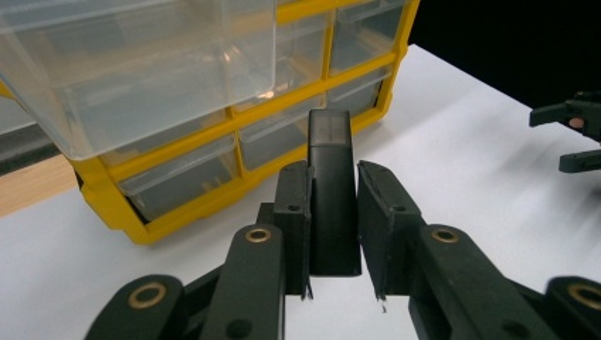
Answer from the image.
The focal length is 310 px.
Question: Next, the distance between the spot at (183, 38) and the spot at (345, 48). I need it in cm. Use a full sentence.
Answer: The actual distance between the spot at (183, 38) and the spot at (345, 48) is close to 23.9 centimetres.

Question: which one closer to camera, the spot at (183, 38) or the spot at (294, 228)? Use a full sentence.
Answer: From the camera's viewpoint, the closer of the spot at (183, 38) and the spot at (294, 228) is the spot at (294, 228).

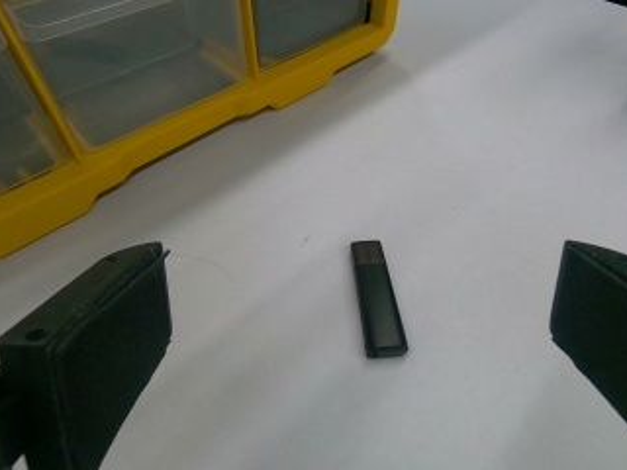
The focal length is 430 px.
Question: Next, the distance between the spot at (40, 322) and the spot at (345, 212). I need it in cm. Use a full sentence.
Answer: The actual distance between the spot at (40, 322) and the spot at (345, 212) is close to 18.9 centimetres.

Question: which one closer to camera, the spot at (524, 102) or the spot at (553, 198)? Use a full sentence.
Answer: From the camera's viewpoint, the closer of the spot at (524, 102) and the spot at (553, 198) is the spot at (553, 198).

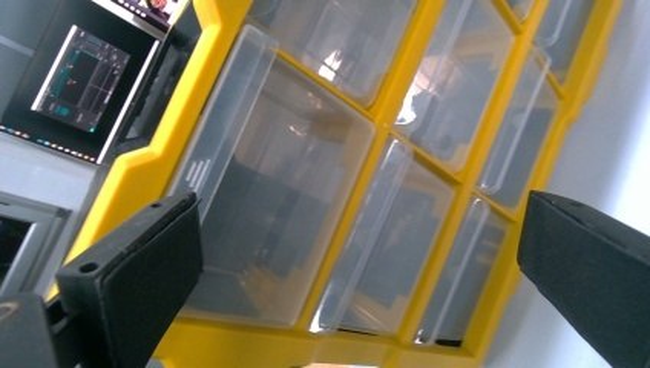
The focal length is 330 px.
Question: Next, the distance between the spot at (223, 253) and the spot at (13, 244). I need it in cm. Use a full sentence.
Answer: The actual distance between the spot at (223, 253) and the spot at (13, 244) is close to 118.0 centimetres.

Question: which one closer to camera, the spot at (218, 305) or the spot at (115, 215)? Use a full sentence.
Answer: From the camera's viewpoint, the closer of the spot at (218, 305) and the spot at (115, 215) is the spot at (115, 215).

